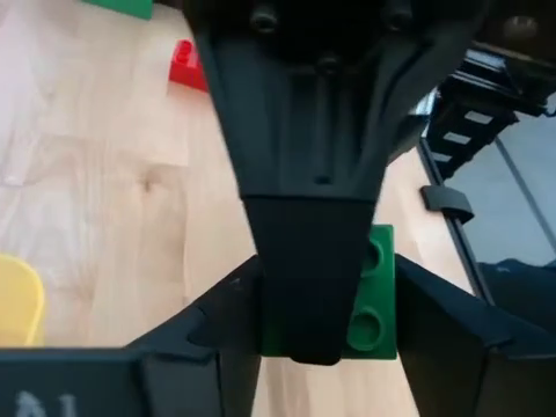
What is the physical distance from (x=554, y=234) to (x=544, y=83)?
1.421 meters

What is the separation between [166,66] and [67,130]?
0.341 ft

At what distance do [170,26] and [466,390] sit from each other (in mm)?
370

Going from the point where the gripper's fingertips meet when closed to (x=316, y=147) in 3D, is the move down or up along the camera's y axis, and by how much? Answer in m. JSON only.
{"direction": "up", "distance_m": 0.031}

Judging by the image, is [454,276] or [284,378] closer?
[284,378]

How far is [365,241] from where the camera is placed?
0.236 feet

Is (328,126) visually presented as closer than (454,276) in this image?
Yes

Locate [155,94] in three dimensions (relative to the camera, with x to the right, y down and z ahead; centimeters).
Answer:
(-9.4, -8.8, 29.3)

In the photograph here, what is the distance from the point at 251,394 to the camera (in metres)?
0.085

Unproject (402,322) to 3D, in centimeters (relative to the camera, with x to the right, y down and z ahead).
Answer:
(3.0, 2.7, 8.9)

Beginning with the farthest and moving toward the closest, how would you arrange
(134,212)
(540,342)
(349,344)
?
(134,212) → (349,344) → (540,342)

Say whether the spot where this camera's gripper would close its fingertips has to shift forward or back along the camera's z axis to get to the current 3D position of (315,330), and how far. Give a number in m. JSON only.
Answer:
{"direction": "back", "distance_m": 0.028}

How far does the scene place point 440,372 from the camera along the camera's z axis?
0.071 meters

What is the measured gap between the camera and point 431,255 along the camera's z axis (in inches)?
11.89

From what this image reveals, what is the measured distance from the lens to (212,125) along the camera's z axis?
0.296 meters

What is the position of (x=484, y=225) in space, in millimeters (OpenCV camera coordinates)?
(845, 68, 1500)

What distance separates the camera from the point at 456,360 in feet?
0.214

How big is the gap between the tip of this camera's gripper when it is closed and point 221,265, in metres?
0.134

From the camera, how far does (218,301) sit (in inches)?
2.95

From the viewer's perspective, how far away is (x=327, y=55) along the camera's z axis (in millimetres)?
64

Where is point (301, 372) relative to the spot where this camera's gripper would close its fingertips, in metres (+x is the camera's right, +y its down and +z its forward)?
(0.000, 0.074, 0.104)

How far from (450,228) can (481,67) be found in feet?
1.005

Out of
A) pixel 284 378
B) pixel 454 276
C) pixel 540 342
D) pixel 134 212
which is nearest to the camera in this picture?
pixel 540 342

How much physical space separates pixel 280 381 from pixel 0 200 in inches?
7.22

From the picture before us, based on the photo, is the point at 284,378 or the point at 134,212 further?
the point at 134,212

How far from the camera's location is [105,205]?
0.750 ft

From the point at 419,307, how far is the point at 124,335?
0.163 metres
